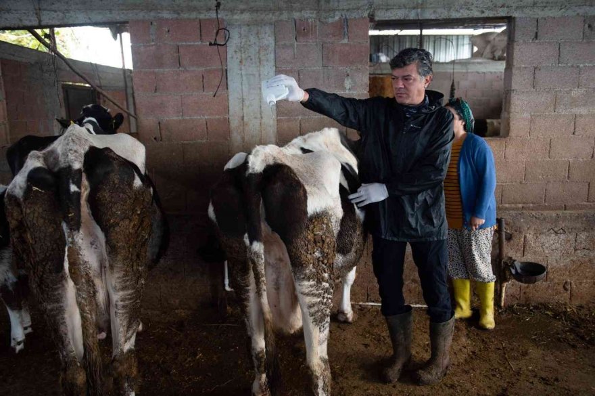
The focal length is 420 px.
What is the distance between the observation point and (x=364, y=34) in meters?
3.90

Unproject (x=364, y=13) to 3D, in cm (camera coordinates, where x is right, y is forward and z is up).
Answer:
(62, 387, 169)

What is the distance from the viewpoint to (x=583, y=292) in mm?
4164

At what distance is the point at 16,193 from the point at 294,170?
1.55 meters

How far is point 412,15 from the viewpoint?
3.88 metres

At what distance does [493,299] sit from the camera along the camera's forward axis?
13.5 feet

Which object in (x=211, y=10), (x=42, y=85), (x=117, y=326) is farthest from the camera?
(x=42, y=85)

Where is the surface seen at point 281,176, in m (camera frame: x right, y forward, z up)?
(-0.09, 2.33, 0.12)

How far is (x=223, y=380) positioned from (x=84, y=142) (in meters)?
1.95

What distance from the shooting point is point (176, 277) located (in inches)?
164

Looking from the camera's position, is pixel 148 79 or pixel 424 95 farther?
pixel 148 79

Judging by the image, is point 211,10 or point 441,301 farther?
point 211,10

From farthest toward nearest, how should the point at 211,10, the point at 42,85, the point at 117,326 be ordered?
the point at 42,85
the point at 211,10
the point at 117,326

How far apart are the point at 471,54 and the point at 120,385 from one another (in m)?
12.2

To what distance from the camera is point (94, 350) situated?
239 centimetres

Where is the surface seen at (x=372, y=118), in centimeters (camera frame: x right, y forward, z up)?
(50, 281, 53)

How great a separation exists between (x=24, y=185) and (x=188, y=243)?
191 centimetres

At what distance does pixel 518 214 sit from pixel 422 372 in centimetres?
197

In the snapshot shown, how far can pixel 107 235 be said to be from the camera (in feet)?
8.11

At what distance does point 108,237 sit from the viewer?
8.12 ft

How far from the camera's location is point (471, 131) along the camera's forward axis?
366 cm

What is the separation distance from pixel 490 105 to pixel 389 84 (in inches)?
175

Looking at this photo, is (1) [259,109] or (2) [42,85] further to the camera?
(2) [42,85]
